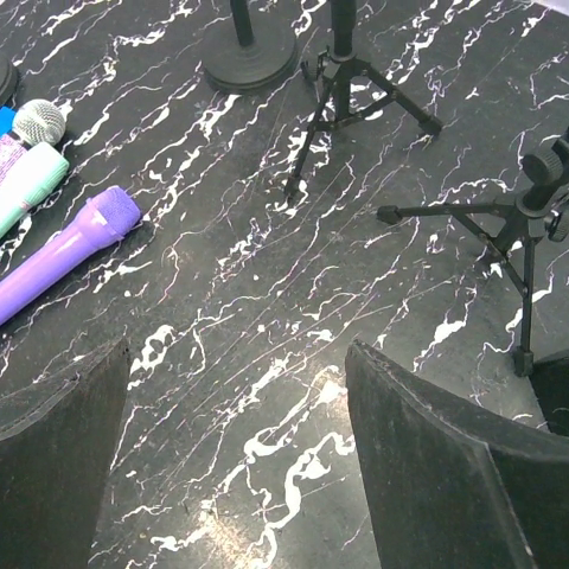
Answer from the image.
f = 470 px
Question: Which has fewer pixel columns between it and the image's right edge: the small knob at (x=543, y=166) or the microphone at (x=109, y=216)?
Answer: the small knob

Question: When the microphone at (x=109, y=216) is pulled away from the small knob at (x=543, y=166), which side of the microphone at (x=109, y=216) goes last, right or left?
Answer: right

